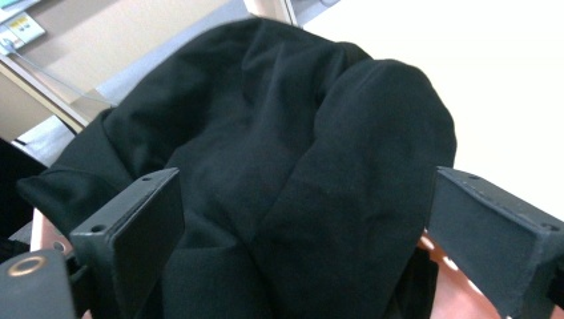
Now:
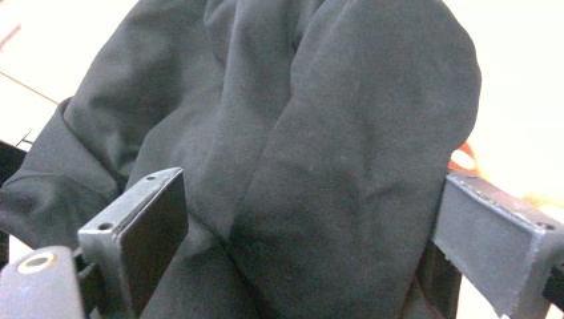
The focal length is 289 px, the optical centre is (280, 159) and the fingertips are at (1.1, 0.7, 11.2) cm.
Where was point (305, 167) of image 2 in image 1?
[323, 190]
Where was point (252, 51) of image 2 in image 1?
[286, 99]
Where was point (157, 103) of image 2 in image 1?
[188, 125]
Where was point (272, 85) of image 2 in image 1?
[297, 126]
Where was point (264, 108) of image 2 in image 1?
[290, 142]
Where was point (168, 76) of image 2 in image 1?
[200, 104]
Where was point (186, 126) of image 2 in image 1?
[213, 149]
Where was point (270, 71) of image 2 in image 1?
[297, 115]
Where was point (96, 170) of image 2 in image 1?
[122, 174]
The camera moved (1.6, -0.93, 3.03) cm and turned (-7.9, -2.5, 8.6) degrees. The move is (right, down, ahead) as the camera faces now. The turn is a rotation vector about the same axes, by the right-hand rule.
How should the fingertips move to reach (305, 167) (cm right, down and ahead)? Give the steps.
Same point in image 1: (323, 190)
Lens distortion: small
With the camera's turn undone = (323, 190) rotated by (7.9, 2.5, -8.6) degrees = (337, 143)
Disparity in x = 337 − 305 = 32 px
Pixels from centre = 337 − 280 = 57 px
Depth = (focal length × move right − pixels from centre × move ahead) ÷ disparity = (289 × 1.6 − 57 × 3.03) ÷ 32 = (462.4 − 172.71) ÷ 32 = 289.69 ÷ 32 = 9.1 cm
Right of the camera = (x − centre x) × depth ÷ focal length = (305 − 280) × 9.1 ÷ 289 = 0.8 cm
Down from the camera = (y − centre y) × depth ÷ focal length = (167 − 159) × 9.1 ÷ 289 = 0.3 cm
Offset = (right, down, depth) − fingertips = (0.8, 0.3, 9.1) − (1.1, 0.7, 11.2) = (-0.3, -0.4, -2.1) cm
If I closed now, would that point be between the fingertips? maybe
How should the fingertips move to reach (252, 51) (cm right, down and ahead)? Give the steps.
Same point in image 1: (286, 99)
Lens distortion: small
With the camera's turn undone = (286, 99) rotated by (7.9, 2.5, -8.6) degrees = (287, 55)
Disparity in x = 287 − 252 = 35 px
Pixels from centre = 287 − 280 = 7 px
Depth = (focal length × move right − pixels from centre × move ahead) ÷ disparity = (289 × 1.6 − 7 × 3.03) ÷ 35 = (462.4 − 21.21) ÷ 35 = 441.19 ÷ 35 = 12.6 cm
Right of the camera = (x − centre x) × depth ÷ focal length = (252 − 280) × 12.6 ÷ 289 = -1.2 cm
Down from the camera = (y − centre y) × depth ÷ focal length = (51 − 159) × 12.6 ÷ 289 = -4.7 cm
Offset = (right, down, depth) − fingertips = (-1.2, -4.7, 12.6) − (1.1, 0.7, 11.2) = (-2.3, -5.4, 1.4) cm
If I closed now, would that point be between the fingertips? no
